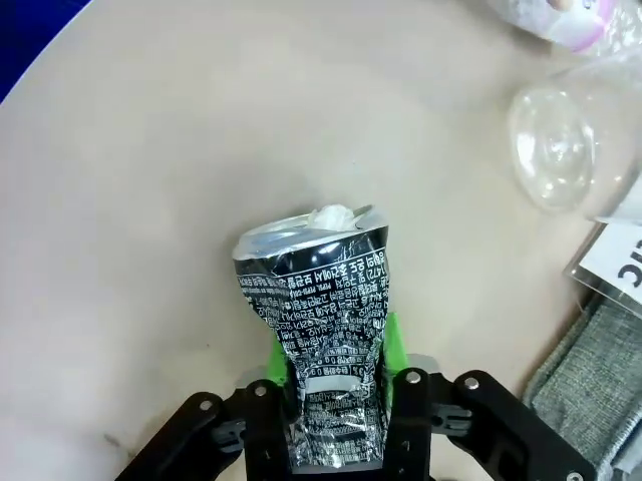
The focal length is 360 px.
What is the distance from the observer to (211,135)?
148 millimetres

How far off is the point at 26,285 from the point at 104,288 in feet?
0.157

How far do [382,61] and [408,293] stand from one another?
112 millimetres

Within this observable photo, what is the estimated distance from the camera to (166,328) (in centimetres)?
15.3

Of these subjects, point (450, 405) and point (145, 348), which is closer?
point (450, 405)

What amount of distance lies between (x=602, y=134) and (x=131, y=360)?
0.309m

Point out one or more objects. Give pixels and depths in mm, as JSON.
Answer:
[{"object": "black can", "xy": [321, 321], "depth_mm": 111}]

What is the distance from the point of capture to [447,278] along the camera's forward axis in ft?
0.573

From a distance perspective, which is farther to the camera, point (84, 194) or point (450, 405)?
point (84, 194)

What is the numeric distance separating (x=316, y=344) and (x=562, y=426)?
159 mm

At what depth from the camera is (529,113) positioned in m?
0.172

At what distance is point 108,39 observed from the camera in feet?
0.434

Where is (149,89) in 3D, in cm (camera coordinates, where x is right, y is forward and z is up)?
(-7.6, 14.0, 7.0)

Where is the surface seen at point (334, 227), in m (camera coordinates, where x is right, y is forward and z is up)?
(0.004, 0.113, 0.006)

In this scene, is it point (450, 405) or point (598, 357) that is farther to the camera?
point (598, 357)

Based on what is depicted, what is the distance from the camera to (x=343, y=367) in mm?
113

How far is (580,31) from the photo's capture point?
0.139 metres

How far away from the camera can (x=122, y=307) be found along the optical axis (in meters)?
0.149
